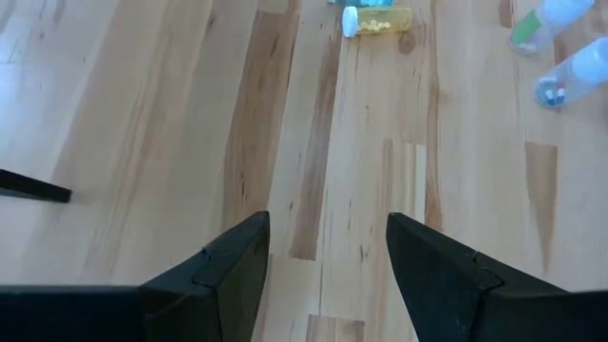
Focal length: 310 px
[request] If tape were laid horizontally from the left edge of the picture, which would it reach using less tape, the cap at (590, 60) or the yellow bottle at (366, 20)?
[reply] the yellow bottle
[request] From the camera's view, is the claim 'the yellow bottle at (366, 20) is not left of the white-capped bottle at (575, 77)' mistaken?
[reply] yes
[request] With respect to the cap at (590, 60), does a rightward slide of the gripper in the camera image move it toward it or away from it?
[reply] toward it
